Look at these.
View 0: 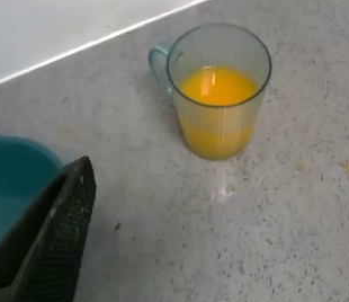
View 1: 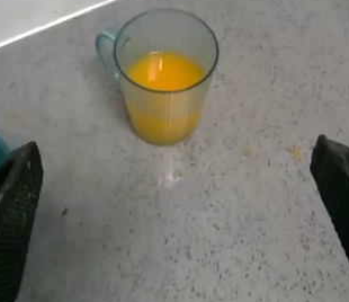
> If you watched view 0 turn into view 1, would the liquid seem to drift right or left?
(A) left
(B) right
A
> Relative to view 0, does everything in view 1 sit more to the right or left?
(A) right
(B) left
B
